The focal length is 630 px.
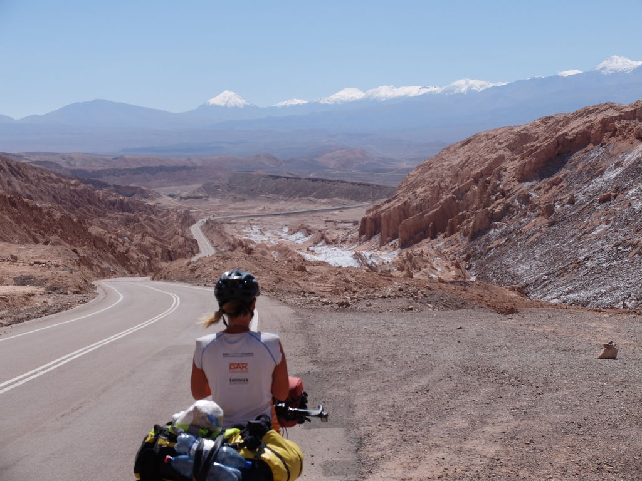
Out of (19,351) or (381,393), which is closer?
(381,393)

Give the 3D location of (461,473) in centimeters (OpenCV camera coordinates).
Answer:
(109, 181, 486)

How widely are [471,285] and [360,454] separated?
65.7 feet

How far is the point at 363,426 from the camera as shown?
5996 mm

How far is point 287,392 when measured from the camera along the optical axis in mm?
3715

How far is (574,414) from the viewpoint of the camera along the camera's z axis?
5.93 m

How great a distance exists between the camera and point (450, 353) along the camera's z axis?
8.97m

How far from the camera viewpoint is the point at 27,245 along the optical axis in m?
36.1

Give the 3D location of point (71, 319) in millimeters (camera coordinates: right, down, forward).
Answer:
(-6088, 1933, 15258)

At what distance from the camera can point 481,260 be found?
32.5 metres

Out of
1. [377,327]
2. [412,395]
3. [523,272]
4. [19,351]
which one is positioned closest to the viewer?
[412,395]

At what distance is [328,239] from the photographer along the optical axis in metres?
56.6

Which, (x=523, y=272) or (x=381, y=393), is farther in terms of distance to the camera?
(x=523, y=272)

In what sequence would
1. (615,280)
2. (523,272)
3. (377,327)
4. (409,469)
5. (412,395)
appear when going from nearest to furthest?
(409,469) < (412,395) < (377,327) < (615,280) < (523,272)

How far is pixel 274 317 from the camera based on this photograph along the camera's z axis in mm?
13664

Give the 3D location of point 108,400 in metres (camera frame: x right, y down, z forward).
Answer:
(-2.35, 1.76, 6.90)

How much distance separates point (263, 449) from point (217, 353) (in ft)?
2.30

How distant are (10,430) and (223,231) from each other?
227 ft

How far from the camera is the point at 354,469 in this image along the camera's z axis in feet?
16.6

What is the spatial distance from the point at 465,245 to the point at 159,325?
83.5 feet

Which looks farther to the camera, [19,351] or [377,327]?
[377,327]

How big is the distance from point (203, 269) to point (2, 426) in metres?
24.1

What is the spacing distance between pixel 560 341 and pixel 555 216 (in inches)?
896
